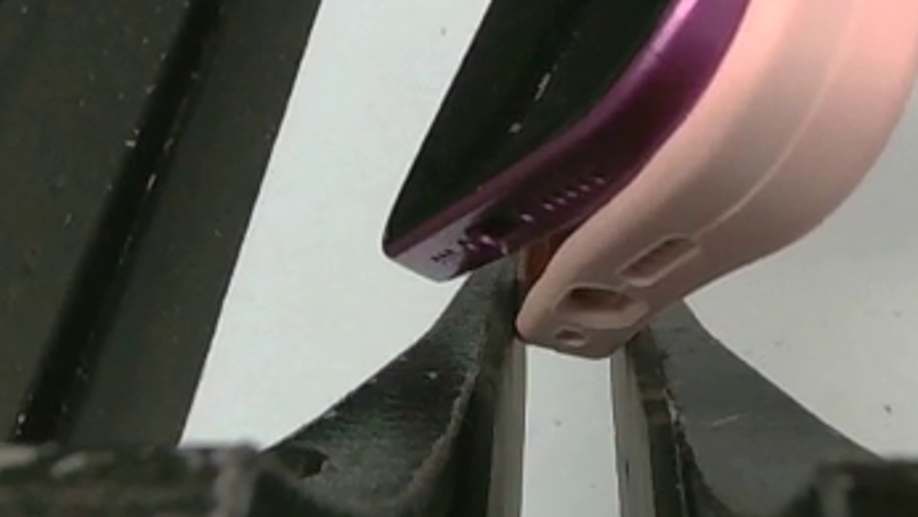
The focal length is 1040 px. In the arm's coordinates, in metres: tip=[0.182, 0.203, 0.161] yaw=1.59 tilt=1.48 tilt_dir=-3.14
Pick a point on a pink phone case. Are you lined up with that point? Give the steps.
Pink phone case: pixel (799, 107)
Where the gripper would land if lowered straight down: (571, 271)
Error right in the picture ~ 0.003 m
Error up in the picture ~ -0.027 m, ignoring height (the point only appears above the landing spot because of the viewpoint)
Picture right, in the arm's axes = (cos(yaw), sin(yaw)) = (cos(1.59), sin(1.59)) = (-0.019, 1.000)
Picture up, in the arm's axes = (-sin(yaw), cos(yaw)) = (-1.000, -0.019)
Move = error right * picture right + error up * picture up = 0.003 * (-0.019, 1.000) + (-0.027) * (-1.000, -0.019) = (0.027, 0.004) m
Goal = tip + move = (0.182, 0.203) + (0.027, 0.004) = (0.209, 0.207) m
Length of the move = sqrt(0.027**2 + 0.004**2) = 0.027 m
Lined up (within 0.02 m)? 0.027 >= 0.02, so no
